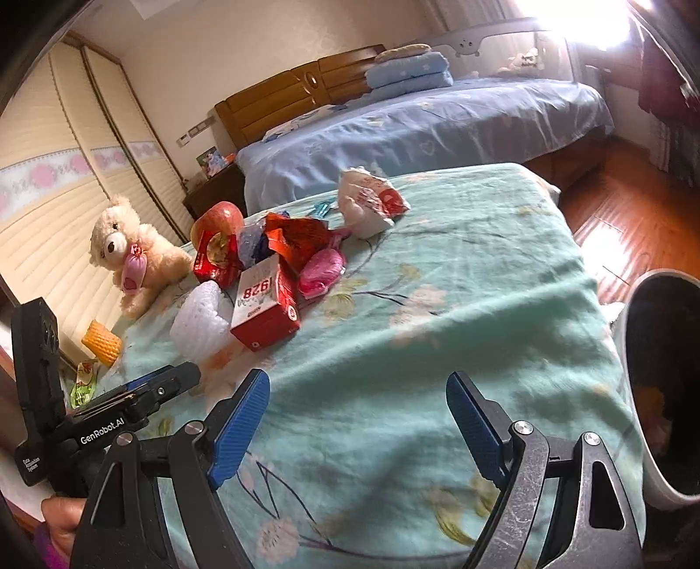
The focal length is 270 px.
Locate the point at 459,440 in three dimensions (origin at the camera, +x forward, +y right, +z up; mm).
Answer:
(111, 50, -68)

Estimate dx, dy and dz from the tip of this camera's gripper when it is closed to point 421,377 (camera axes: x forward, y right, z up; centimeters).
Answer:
(1.3, 3.5, -0.6)

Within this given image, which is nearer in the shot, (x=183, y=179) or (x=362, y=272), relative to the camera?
(x=362, y=272)

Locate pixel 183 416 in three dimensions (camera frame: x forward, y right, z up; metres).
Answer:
(0.186, -0.152, -0.102)

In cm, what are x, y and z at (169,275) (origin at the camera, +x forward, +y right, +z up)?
(39.7, -33.3, 4.4)

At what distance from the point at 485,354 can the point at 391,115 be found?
592 millimetres

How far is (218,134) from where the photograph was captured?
6.016ft

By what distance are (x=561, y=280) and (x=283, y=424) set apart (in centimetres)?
20.4

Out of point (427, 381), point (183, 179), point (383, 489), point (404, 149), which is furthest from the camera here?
point (183, 179)

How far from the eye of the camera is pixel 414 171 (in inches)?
20.34

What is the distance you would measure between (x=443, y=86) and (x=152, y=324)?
178.4cm

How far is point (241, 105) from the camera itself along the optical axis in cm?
173.1

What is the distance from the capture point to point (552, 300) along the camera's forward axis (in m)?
0.130

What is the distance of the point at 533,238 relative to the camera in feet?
0.584

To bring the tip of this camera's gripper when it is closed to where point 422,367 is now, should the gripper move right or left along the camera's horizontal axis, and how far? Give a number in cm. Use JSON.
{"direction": "right", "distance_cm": 3.7}

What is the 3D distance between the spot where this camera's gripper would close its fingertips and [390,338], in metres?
0.037

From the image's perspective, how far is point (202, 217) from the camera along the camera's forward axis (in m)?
0.334

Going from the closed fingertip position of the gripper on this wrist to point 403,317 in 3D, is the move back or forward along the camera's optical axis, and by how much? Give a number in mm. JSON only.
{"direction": "forward", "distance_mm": 49}

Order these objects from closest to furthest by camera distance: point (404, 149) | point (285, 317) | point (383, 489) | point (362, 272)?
point (383, 489)
point (285, 317)
point (362, 272)
point (404, 149)

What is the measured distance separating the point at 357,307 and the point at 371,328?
0.026m

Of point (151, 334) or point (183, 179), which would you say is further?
point (183, 179)

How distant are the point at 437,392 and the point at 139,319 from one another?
1.688 ft

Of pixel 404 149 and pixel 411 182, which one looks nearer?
pixel 411 182

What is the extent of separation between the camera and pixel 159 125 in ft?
5.013

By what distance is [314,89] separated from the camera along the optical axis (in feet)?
6.170

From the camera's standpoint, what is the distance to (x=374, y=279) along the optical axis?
0.714 feet

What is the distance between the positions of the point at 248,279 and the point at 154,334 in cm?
22.2
